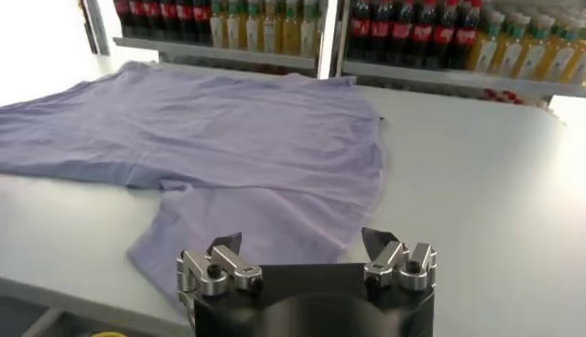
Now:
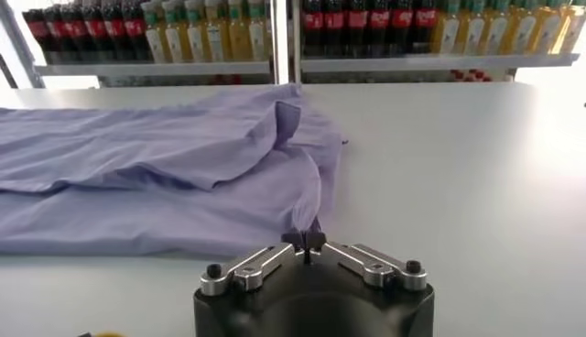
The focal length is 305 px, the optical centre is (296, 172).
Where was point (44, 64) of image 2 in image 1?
[120, 36]
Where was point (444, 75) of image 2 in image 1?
[477, 92]
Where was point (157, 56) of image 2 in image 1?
[215, 41]
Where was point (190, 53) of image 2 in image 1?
[246, 42]
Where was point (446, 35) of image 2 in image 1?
[483, 55]
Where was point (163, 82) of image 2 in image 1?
[215, 65]
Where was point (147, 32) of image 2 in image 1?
[211, 19]
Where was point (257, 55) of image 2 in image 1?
[304, 52]
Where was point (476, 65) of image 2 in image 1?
[511, 87]
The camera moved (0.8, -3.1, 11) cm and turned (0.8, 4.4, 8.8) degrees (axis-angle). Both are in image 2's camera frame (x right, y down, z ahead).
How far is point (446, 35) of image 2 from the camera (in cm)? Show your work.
In image 1: (483, 55)
Lens distortion: small
Corrected for the turn = (483, 55) rotated by (-0.8, -4.4, -8.8) degrees = (433, 40)
Parallax in x = 433 − 446 = -13 px
Pixels from centre = 433 − 296 = 137 px
Depth = (focal length × move right − pixels from centre × move ahead) ÷ parallax = (305 × 0.8 − 137 × 11) ÷ (-13) = (244 − 1507) ÷ (-13) = -1263 ÷ (-13) = 97.2 cm
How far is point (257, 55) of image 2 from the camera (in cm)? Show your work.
In image 1: (304, 52)
Lens distortion: small
Corrected for the turn = (304, 52) rotated by (-0.8, -4.4, -8.8) degrees = (263, 58)
Parallax in x = 263 − 257 = 6 px, too small to triangulate
Estimated depth ≈ 103.9 cm
